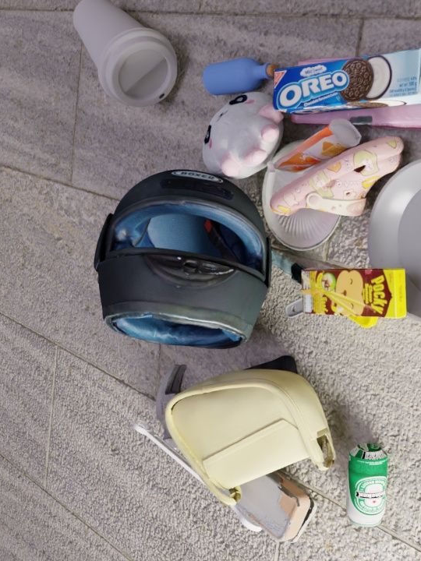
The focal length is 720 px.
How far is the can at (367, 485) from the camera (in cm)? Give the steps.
Endpoints: (368, 443), (365, 527)
Real size ≈ 11.2 cm
Size in pixels = √((368 - 365)² + (527 - 443)²) = 84 px
Depth = focal length · real size / size in pixels = 720 · 11.2 / 84 = 96.0 cm
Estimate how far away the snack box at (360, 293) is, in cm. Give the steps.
Endpoints: (301, 293), (406, 293)
Real size ≈ 13.3 cm
Size in pixels = 406 - 301 = 105 px
Depth = focal length · real size / size in pixels = 720 · 13.3 / 105 = 91.2 cm
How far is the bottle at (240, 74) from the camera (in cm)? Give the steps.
Endpoints: (203, 80), (278, 66)
Real size ≈ 11.4 cm
Size in pixels = √((278 - 203)² + (80 - 66)²) = 76 px
Depth = focal length · real size / size in pixels = 720 · 11.4 / 76 = 108.0 cm
